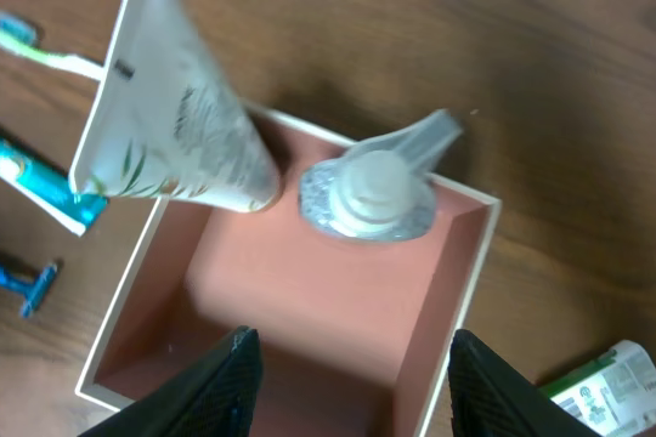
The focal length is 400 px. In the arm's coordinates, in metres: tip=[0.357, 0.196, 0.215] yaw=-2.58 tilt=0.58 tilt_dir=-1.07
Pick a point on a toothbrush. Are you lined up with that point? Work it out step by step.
Toothbrush: at (6, 30)
Spot straight below the gripper: (341, 302)
Gap right in the image ≈ -0.273 m
Gap up in the image ≈ 0.216 m
Image right, in the arm's axes = (cos(yaw), sin(yaw)) = (cos(-2.58), sin(-2.58)) = (-0.846, -0.533)
Image up, in the arm's axes = (-sin(yaw), cos(yaw)) = (0.533, -0.846)
Move = gap right × image right + gap up × image up = -0.273 × (-0.846, -0.533) + 0.216 × (0.533, -0.846) = (0.346, -0.037) m
Goal = tip + move = (0.357, 0.196) + (0.346, -0.037) = (0.703, 0.159) m
Length of the move = √(0.346² + (-0.037)²) = 0.348 m
Lined up (within 0.02 m)? 0.348 ≥ 0.02, so no
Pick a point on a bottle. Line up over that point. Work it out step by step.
Bottle: at (360, 187)
Spot straight below the gripper: (341, 302)
Gap right in the image ≈ 0.006 m
Gap up in the image ≈ 0.054 m
Image right, in the arm's axes = (cos(yaw), sin(yaw)) = (cos(-2.58), sin(-2.58)) = (-0.846, -0.533)
Image up, in the arm's axes = (-sin(yaw), cos(yaw)) = (0.533, -0.846)
Move = gap right × image right + gap up × image up = 0.006 × (-0.846, -0.533) + 0.054 × (0.533, -0.846) = (0.024, -0.049) m
Goal = tip + move = (0.357, 0.196) + (0.024, -0.049) = (0.381, 0.147) m
Length of the move = √(0.024² + (-0.049)²) = 0.055 m
Lined up before moving (within 0.02 m)? 0.055 ≥ 0.02, so no
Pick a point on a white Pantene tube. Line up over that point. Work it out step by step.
White Pantene tube: at (171, 145)
Spot straight below the gripper: (341, 302)
Gap right in the image ≈ -0.066 m
Gap up in the image ≈ 0.069 m
Image right, in the arm's axes = (cos(yaw), sin(yaw)) = (cos(-2.58), sin(-2.58)) = (-0.846, -0.533)
Image up, in the arm's axes = (-sin(yaw), cos(yaw)) = (0.533, -0.846)
Move = gap right × image right + gap up × image up = -0.066 × (-0.846, -0.533) + 0.069 × (0.533, -0.846) = (0.093, -0.023) m
Goal = tip + move = (0.357, 0.196) + (0.093, -0.023) = (0.450, 0.173) m
Length of the move = √(0.093² + (-0.023)²) = 0.096 m
Lined up before moving (within 0.02 m)? 0.096 ≥ 0.02, so no
